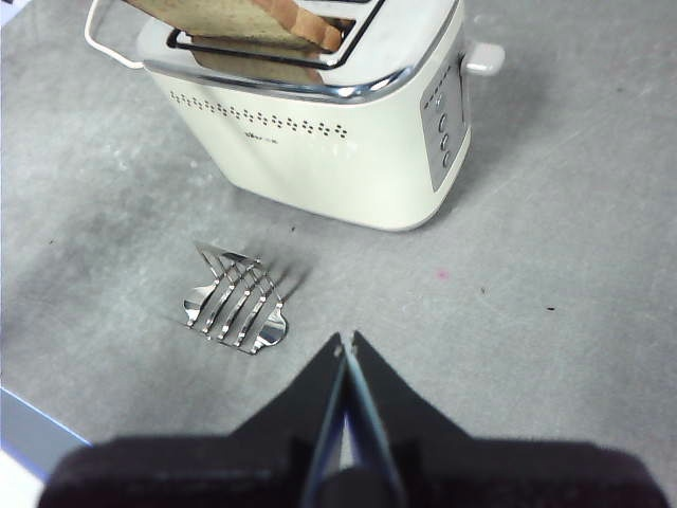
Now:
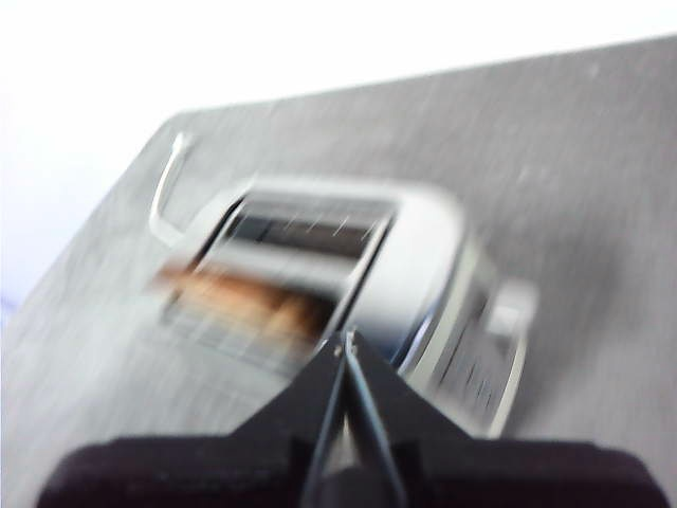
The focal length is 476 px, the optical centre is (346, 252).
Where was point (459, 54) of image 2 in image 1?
out of view
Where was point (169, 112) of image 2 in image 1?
out of view
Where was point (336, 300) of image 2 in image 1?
[346, 30]
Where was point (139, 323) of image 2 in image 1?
[76, 135]
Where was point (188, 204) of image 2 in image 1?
[127, 29]
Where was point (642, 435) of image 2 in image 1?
[551, 201]
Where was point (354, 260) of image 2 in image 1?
[362, 3]
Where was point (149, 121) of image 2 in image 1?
out of view
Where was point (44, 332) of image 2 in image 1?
out of view
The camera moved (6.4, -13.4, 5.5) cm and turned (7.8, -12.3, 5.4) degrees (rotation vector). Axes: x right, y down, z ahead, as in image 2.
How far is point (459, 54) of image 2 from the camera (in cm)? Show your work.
In image 1: out of view, so can't triangulate
Depth by eye: about 62.4 cm
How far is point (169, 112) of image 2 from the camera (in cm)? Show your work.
In image 1: out of view, so can't triangulate
Depth by eye: about 103.5 cm
